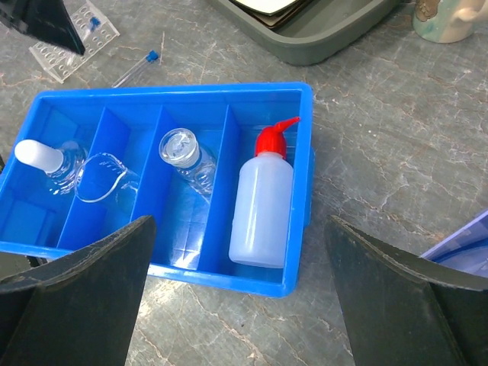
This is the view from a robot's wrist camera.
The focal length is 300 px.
Q: When pixel columns are numbered from the left, which object has the smaller column index, the white stopper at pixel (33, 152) or the white squeeze bottle at pixel (263, 201)?
A: the white stopper
Q: If you tore the picture into two strips with a vertical tear separating the white squeeze bottle at pixel (263, 201) from the white stopper, which strip would the white stopper be on, the right or left strip?
A: left
